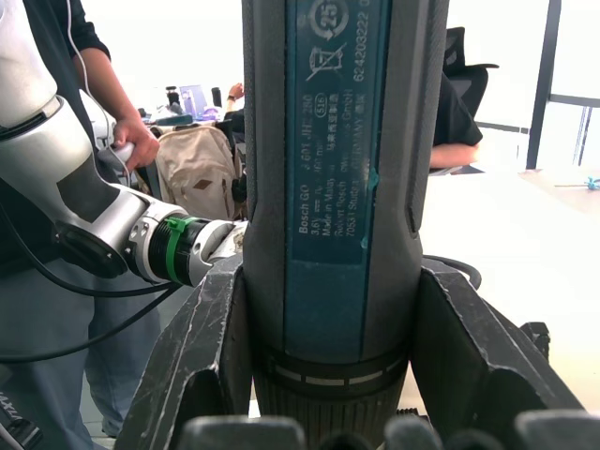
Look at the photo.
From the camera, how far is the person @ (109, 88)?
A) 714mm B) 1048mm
A) 714mm
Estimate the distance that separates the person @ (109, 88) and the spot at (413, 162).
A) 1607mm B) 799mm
B) 799mm
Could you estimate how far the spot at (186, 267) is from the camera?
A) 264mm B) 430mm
A) 264mm
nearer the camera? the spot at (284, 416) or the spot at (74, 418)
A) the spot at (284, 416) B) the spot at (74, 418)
A) the spot at (284, 416)
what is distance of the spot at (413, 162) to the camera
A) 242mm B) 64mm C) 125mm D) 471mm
B) 64mm
